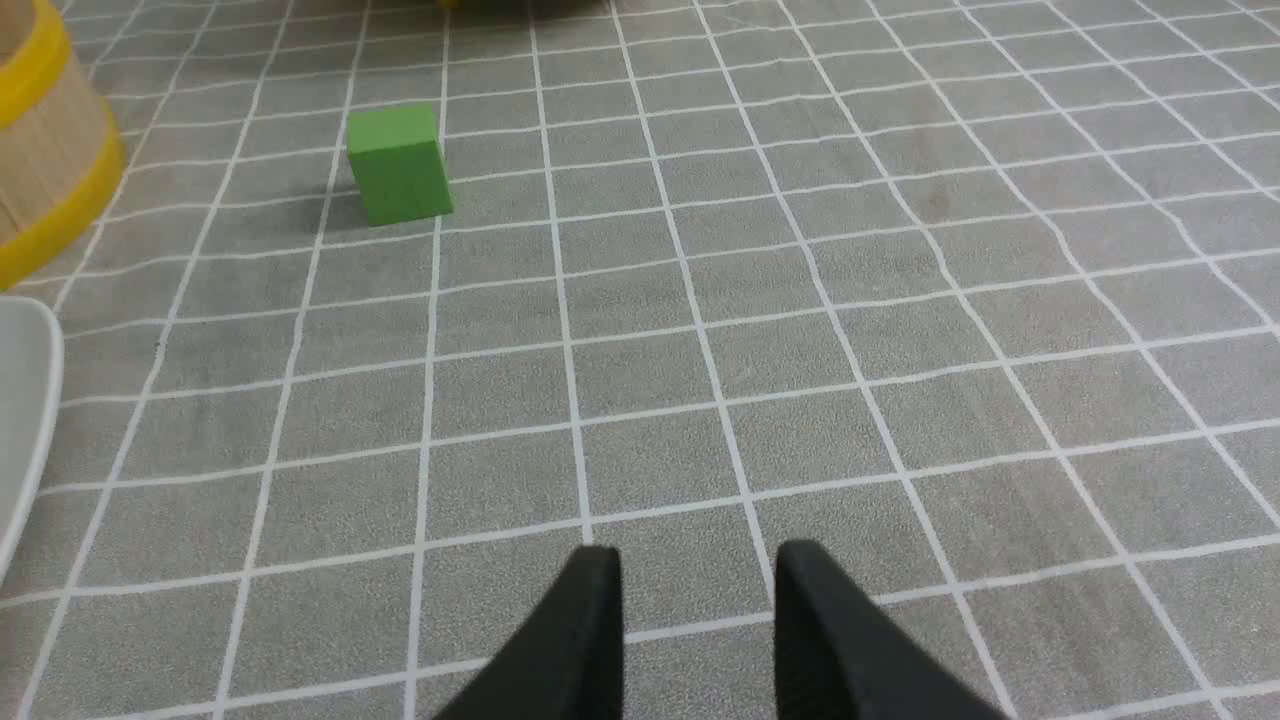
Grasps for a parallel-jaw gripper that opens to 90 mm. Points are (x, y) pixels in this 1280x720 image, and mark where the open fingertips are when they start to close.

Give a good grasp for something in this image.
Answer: [[337, 195], [473, 174]]

